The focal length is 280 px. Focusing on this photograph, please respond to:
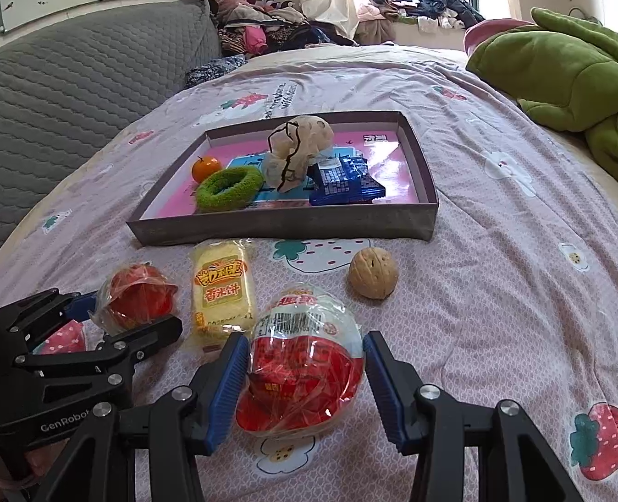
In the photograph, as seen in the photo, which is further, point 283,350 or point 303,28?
point 303,28

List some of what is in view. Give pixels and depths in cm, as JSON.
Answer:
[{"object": "tray", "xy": [282, 227], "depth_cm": 22.9}]

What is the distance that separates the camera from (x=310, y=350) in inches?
3.88

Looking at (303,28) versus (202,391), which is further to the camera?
(303,28)

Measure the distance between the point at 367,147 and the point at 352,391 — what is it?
0.30 metres

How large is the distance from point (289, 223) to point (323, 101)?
376 mm

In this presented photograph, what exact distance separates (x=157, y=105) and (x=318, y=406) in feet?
4.07

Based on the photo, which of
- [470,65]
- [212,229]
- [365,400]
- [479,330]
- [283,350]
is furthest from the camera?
[470,65]

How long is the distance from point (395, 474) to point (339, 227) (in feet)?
0.57

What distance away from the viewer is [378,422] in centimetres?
12.2

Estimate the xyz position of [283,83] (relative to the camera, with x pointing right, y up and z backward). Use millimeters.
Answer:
(-65, 434, -633)

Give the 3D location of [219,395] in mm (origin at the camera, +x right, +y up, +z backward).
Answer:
(-26, -42, -72)

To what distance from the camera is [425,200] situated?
23.1cm

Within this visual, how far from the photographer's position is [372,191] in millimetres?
241

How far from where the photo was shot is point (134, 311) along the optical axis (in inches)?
5.50

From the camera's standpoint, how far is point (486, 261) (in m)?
0.18

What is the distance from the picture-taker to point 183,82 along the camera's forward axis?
106.8 cm

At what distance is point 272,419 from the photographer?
0.295 feet
